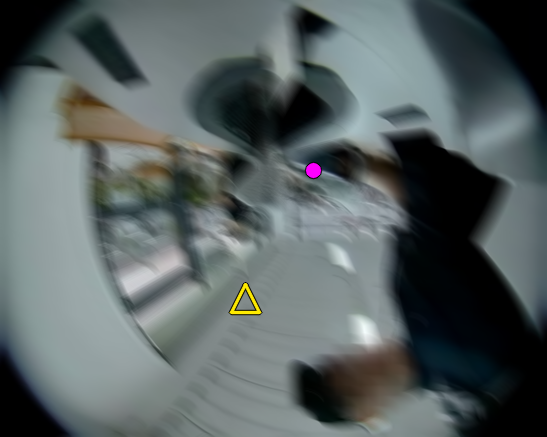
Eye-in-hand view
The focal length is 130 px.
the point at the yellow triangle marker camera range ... 1.844 m.
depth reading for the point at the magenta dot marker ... 0.164 m.
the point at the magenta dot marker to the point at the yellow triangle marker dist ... 2.172 m.
